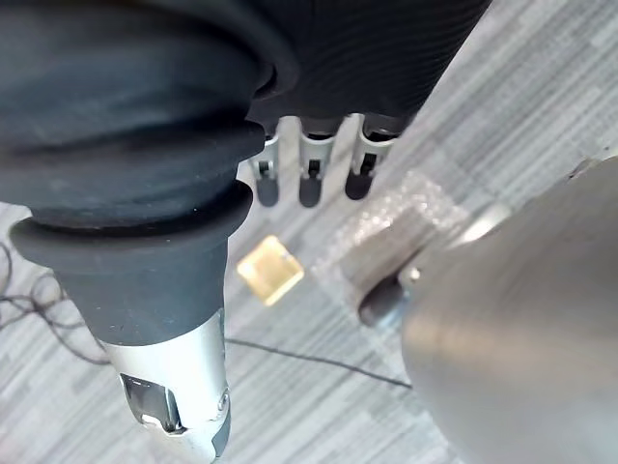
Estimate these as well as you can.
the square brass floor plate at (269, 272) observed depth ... 585 mm
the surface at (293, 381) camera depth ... 570 mm
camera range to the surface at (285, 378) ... 573 mm
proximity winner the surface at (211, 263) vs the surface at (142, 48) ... the surface at (142, 48)
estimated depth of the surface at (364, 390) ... 540 mm
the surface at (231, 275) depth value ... 611 mm
